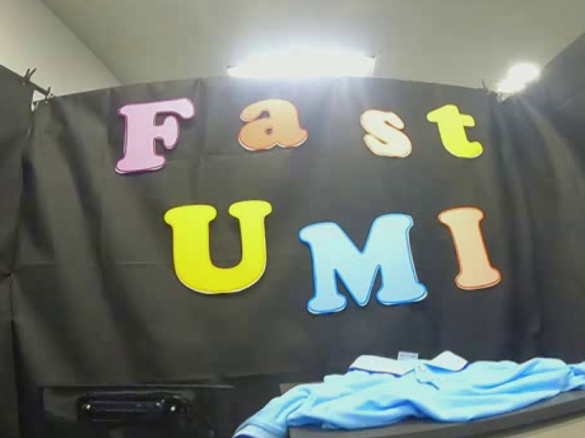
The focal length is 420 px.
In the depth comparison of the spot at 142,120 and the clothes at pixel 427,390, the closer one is the clothes at pixel 427,390.
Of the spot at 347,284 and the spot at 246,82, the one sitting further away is the spot at 246,82.
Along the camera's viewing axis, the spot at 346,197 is 1.30m out.
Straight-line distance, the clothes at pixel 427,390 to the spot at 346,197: 0.98m.
